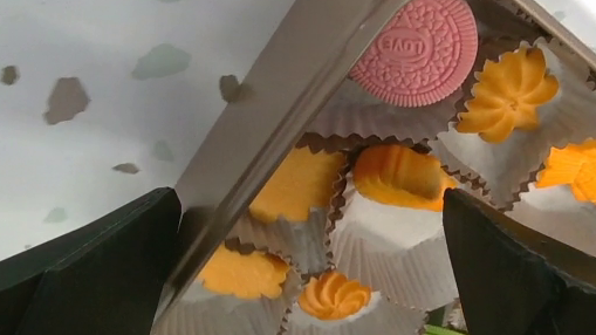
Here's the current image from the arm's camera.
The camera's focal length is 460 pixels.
**If the swirl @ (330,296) tows the pink round cookie @ (437,15) behind it, which way is the pair heading in the image, right or left?**
left

**If something is placed just right of the swirl in the picture, is it on the side of the swirl that faces the pink round cookie @ (437,15)?**
yes

**Suppose a camera move to centre the orange cookie @ (395,176) is too large. Which side of centre will the orange cookie @ (395,176) end up on, right or left?**
left

**Sliding the camera sideways to centre the orange cookie @ (395,176), which way should it move, right or left?**
right

